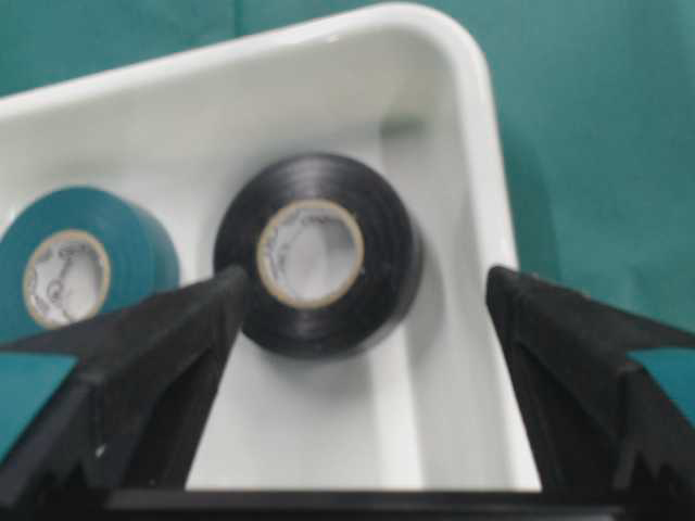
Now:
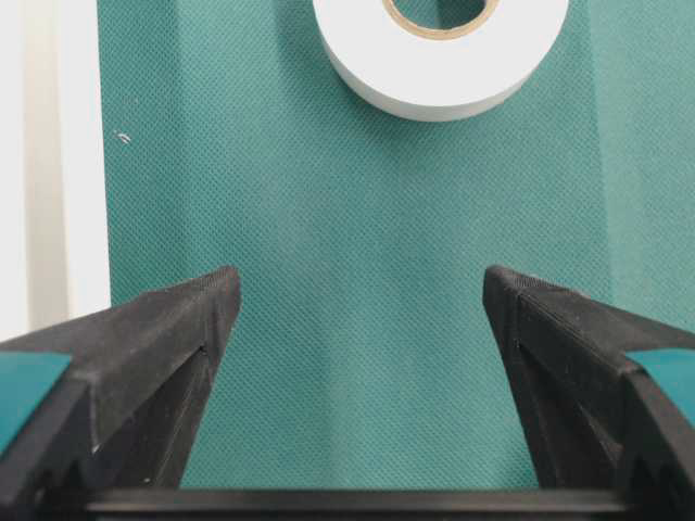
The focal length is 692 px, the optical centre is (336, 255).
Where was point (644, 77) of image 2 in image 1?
out of view
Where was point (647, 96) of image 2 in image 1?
out of view
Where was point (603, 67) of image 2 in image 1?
out of view
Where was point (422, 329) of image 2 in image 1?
out of view
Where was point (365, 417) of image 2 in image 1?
out of view
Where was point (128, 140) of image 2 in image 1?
out of view
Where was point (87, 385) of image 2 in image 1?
on the gripper
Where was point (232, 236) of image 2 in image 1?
out of view
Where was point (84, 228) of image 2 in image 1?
out of view
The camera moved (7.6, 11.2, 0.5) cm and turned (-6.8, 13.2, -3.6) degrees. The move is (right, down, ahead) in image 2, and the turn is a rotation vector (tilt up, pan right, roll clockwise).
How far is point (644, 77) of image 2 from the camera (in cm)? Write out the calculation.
Match in image 1: out of view, so can't triangulate
Estimated depth ≈ 21.7 cm
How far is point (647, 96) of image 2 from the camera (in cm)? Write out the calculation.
Match in image 1: out of view, so can't triangulate
Estimated depth ≈ 21.7 cm
